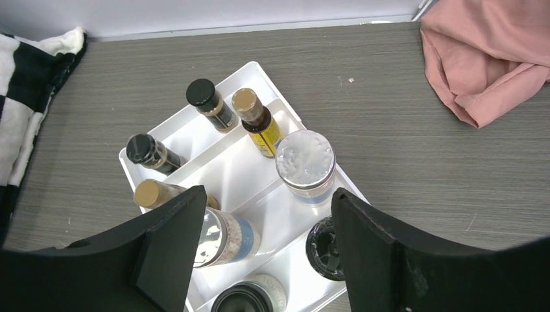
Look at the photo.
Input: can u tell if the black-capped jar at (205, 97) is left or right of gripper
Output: Left for the black-capped jar at (205, 97).
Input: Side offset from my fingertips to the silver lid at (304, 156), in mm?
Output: Estimate: 34 mm to the right.
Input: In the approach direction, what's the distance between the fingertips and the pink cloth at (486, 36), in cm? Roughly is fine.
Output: About 27 cm, forward only.
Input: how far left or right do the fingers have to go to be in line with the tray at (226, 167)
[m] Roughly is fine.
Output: 0.07 m to the left or so.
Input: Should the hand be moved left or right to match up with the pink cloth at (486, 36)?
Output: Right for the pink cloth at (486, 36).
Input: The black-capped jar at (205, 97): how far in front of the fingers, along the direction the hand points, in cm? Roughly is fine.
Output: Still 21 cm.
